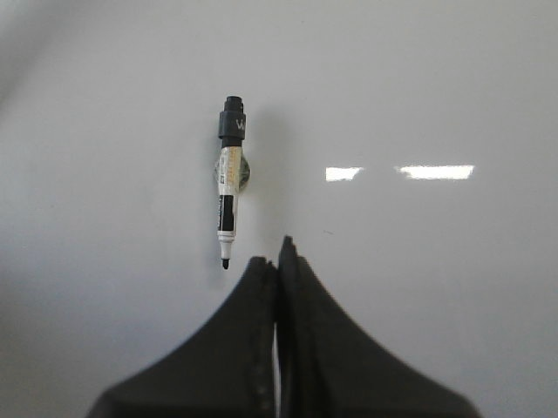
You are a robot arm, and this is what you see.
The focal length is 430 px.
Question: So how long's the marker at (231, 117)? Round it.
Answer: approximately 13 cm

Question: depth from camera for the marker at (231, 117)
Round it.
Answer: approximately 34 cm

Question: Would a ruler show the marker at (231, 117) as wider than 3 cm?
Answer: no

